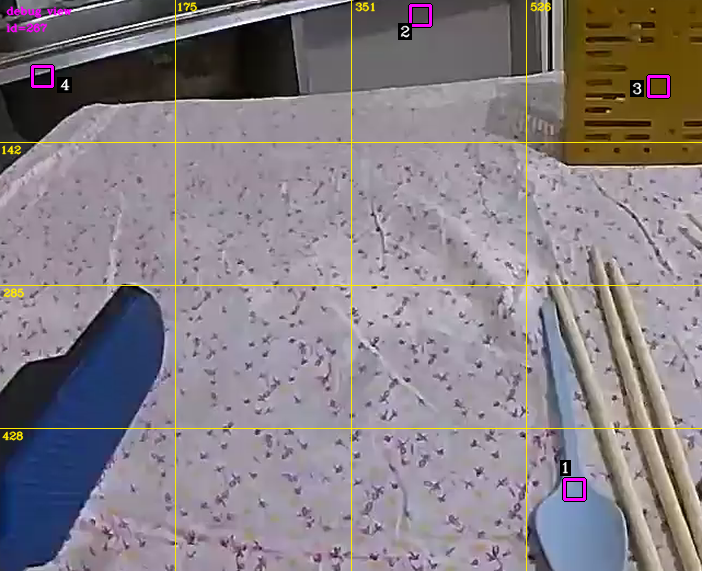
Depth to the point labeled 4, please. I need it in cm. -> 96.3cm
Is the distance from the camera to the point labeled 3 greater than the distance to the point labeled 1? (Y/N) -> Y
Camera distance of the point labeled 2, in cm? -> 126.9cm
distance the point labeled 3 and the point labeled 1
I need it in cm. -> 31.1cm
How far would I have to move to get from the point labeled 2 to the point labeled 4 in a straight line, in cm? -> 74.4cm
